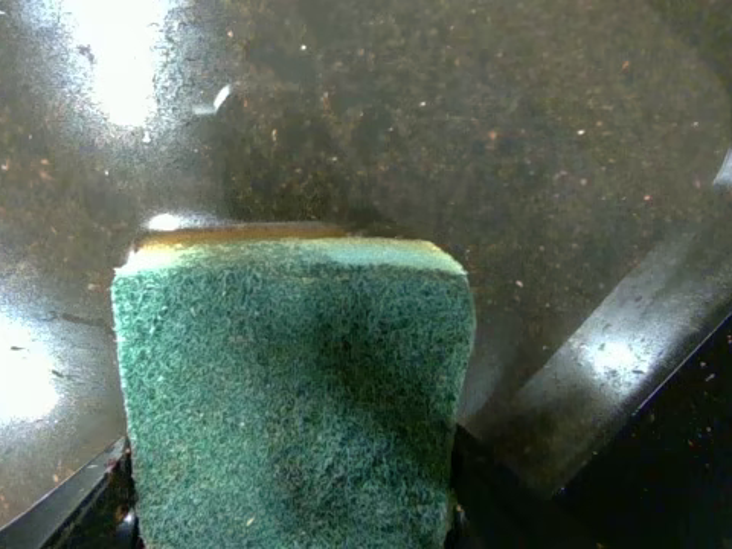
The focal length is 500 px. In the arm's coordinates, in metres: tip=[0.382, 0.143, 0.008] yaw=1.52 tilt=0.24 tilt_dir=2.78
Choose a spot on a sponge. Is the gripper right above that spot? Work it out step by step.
Sponge: pixel (292, 380)
Where the gripper would land: (295, 450)
Offset right in the image ~ -0.002 m
Offset up in the image ~ 0.022 m
Image right, in the arm's axes = (cos(yaw), sin(yaw)) = (cos(1.52), sin(1.52)) = (0.051, 0.999)
Image up, in the arm's axes = (-sin(yaw), cos(yaw)) = (-0.999, 0.051)
Move = offset right * image right + offset up * image up = -0.002 * (0.051, 0.999) + 0.022 * (-0.999, 0.051) = (-0.022, -0.001) m
Goal = tip + move = (0.382, 0.143) + (-0.022, -0.001) = (0.360, 0.142) m
Distance to move = sqrt((-0.022)**2 + (-0.001)**2) = 0.022 m
Lined up (within 0.02 m)? 0.022 >= 0.02, so no
